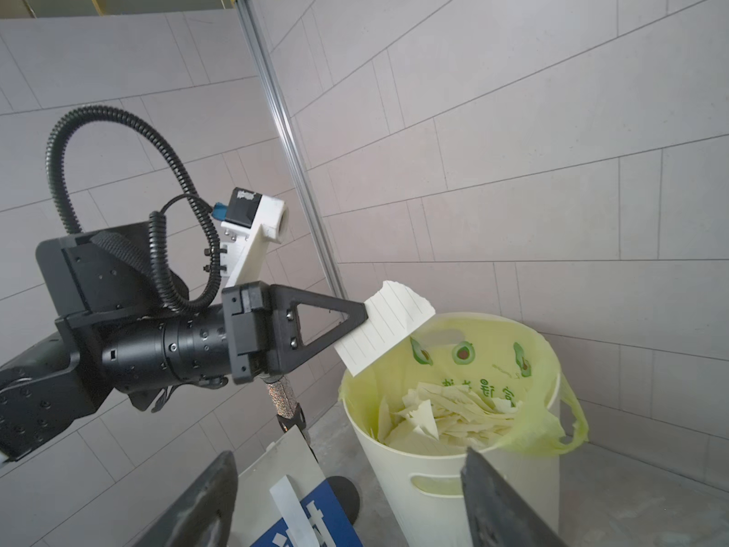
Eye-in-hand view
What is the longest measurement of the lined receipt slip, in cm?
8.3
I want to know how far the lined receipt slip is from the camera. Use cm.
26.2
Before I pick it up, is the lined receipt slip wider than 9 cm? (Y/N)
N
